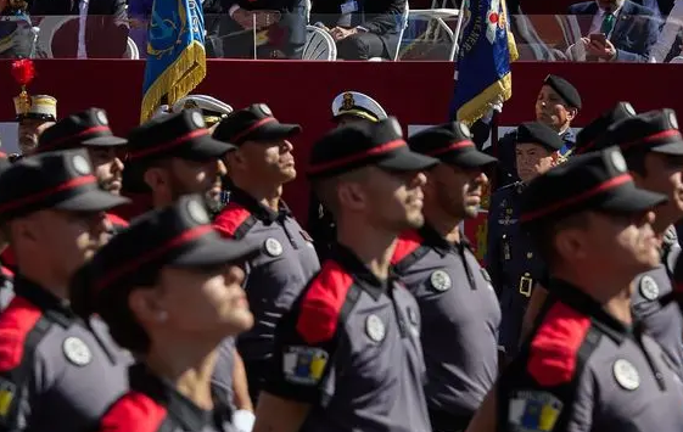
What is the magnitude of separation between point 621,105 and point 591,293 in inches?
136

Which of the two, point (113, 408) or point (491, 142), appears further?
point (491, 142)

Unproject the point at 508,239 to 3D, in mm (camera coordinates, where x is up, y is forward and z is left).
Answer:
(-130, 10234, -938)

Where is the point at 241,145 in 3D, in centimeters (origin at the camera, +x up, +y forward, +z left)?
(35, 901, 50)

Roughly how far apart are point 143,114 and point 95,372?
7765mm

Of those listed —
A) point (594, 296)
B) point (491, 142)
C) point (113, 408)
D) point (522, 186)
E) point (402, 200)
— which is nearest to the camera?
point (113, 408)

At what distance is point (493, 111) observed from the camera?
12619 millimetres

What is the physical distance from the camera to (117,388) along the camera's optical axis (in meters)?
5.30

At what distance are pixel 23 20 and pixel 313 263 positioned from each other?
6007 mm

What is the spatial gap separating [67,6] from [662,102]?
15.7 ft

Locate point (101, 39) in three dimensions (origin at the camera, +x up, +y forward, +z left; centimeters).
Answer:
(140, 1425, 190)

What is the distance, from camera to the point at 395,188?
6.30 meters

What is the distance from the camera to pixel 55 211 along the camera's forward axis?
5.33 m

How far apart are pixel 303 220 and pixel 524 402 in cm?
875

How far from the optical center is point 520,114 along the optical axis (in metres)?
13.3

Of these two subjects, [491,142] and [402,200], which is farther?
[491,142]

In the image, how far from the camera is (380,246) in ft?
20.4

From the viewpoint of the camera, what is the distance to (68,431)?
203 inches

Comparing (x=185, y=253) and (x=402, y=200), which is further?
(x=402, y=200)

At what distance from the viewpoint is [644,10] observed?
513 inches

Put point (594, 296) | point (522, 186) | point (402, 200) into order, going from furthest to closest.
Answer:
1. point (522, 186)
2. point (402, 200)
3. point (594, 296)

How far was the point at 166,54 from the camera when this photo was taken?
42.9 ft

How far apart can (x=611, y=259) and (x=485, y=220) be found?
7.54 m
